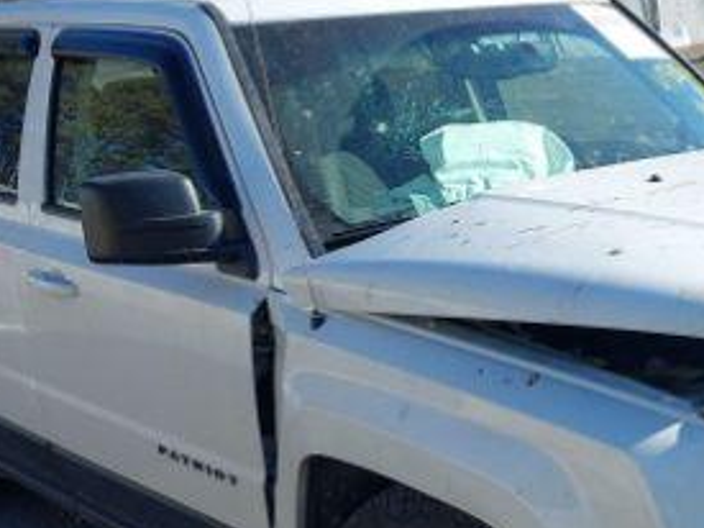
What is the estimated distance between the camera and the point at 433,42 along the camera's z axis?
12.6 feet

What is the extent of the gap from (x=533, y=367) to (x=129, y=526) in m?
1.90

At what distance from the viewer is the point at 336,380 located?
301 centimetres

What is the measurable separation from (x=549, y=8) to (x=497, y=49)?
17.0 inches

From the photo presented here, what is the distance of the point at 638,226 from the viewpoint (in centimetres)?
284

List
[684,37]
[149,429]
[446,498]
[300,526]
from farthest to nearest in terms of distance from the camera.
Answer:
[684,37], [149,429], [300,526], [446,498]

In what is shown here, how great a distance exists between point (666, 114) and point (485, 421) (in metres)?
1.81

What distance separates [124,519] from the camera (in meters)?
4.11

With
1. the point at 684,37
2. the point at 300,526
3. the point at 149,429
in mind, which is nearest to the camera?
the point at 300,526

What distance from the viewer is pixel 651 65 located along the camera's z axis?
4.36 meters

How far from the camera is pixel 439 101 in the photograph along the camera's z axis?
3.72 meters

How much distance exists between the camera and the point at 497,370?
2.67 meters

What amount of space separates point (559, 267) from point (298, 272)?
2.53 feet

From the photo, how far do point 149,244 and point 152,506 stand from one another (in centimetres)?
111

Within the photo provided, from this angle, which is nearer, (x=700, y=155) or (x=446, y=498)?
(x=446, y=498)

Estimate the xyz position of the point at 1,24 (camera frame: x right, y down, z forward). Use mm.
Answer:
(-1162, -789, 4611)

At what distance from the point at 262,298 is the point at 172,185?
35cm

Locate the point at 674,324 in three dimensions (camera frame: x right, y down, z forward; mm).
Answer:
(588, 108, 2357)

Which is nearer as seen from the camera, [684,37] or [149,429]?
[149,429]

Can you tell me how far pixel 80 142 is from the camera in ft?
13.3

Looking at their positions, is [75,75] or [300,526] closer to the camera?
[300,526]

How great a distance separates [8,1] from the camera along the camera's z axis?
16.1 feet

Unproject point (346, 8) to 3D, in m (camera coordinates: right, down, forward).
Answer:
(-0.01, -0.72, 3.84)
